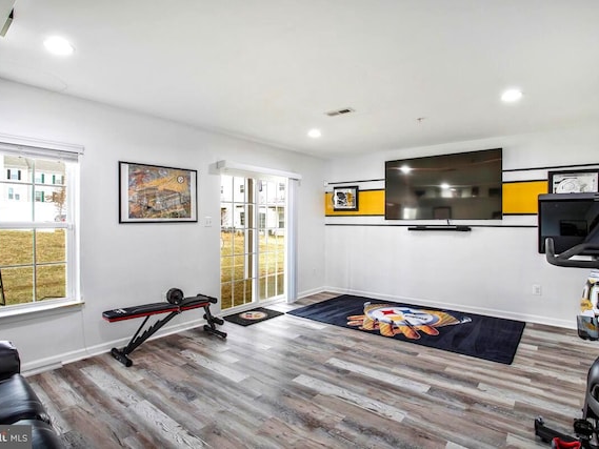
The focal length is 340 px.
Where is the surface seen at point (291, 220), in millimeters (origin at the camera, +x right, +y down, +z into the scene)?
(-140, -68, 5491)

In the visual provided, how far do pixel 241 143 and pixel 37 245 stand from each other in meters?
2.67

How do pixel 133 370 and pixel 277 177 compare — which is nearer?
pixel 133 370

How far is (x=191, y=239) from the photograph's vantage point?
4.13 m

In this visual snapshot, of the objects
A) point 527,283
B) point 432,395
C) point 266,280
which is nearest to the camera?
point 432,395

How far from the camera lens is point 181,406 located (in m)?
2.41

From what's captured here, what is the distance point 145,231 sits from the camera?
12.1ft

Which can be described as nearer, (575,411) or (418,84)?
(575,411)

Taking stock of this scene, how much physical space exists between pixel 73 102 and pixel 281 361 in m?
3.11

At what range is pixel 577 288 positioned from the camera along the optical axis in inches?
163

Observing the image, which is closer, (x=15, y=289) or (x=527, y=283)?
(x=15, y=289)

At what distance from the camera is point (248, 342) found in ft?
12.0

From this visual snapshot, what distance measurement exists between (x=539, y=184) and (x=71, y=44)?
5.11 meters

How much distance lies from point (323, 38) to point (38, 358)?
11.4 ft

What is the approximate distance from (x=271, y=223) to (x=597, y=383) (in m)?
4.21

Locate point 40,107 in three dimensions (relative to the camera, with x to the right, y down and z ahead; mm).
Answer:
(-2281, -1029, 2960)

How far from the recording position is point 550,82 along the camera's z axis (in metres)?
2.85

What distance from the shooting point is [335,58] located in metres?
2.45

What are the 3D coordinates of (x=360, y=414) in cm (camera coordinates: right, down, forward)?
(42, 130, 233)

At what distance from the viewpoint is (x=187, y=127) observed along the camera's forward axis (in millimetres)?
4090

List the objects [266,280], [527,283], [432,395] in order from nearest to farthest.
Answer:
1. [432,395]
2. [527,283]
3. [266,280]

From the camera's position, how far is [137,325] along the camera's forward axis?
12.0ft

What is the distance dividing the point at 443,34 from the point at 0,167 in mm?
3560
